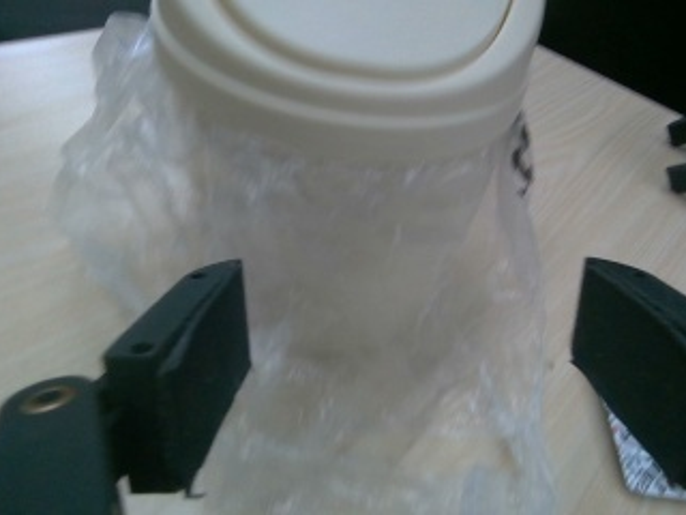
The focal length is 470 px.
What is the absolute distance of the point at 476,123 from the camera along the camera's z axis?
5.39 inches

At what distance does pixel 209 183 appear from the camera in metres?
0.15

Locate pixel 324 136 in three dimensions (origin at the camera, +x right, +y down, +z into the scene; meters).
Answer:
(-0.005, -0.033, 0.127)

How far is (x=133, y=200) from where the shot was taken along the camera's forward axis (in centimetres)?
20.6

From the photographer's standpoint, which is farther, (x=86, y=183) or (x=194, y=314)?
(x=86, y=183)

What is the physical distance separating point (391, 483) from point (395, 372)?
49 millimetres

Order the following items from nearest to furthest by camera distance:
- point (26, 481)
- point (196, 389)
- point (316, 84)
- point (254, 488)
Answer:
point (26, 481), point (196, 389), point (316, 84), point (254, 488)

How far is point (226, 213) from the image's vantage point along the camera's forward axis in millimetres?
149

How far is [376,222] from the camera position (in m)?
0.15

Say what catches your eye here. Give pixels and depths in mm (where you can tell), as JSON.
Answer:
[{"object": "foil packet", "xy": [663, 477]}, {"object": "bin", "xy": [341, 74], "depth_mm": 122}]

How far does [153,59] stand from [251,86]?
2.25 inches

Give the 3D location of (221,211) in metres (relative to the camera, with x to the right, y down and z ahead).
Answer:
(-0.038, -0.015, 0.150)

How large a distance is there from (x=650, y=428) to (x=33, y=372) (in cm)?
22.3

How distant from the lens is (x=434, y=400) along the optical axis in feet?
0.70

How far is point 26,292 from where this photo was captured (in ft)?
0.75

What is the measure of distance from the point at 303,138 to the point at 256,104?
0.60 inches

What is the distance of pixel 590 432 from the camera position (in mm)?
212
